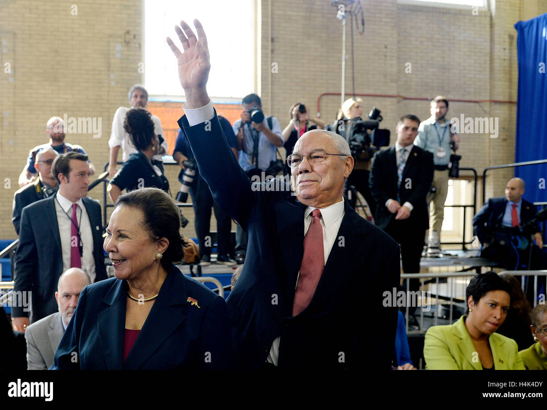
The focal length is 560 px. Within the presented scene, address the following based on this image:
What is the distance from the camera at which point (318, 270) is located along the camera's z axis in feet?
6.25

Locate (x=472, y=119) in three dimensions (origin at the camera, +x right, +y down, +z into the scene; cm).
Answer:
(369, -158, 1046)

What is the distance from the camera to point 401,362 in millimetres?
3476

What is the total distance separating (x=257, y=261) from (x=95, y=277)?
200 centimetres

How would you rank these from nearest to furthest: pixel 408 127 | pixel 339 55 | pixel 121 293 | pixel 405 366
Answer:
pixel 121 293 → pixel 405 366 → pixel 408 127 → pixel 339 55

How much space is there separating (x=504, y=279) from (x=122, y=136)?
422 centimetres

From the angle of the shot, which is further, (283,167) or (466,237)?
(466,237)

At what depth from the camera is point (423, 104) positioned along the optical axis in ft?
32.9

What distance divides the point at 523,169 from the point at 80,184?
8716 mm

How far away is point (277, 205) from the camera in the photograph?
203cm

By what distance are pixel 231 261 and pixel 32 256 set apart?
2.14 meters

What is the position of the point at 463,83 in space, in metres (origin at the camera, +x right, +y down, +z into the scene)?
(3.45, -2.22, 10.27)

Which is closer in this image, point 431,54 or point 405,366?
point 405,366

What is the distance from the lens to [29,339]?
2916mm

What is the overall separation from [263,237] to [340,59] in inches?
315

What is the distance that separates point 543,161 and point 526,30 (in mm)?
4153

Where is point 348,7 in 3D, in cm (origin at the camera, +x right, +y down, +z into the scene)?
(125, -331, 946)

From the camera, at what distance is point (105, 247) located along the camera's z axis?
181cm

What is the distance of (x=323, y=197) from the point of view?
6.66 feet

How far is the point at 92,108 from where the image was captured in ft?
28.0

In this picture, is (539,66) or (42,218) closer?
(42,218)

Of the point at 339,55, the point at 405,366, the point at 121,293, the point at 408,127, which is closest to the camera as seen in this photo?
the point at 121,293

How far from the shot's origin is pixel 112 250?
1.78 metres
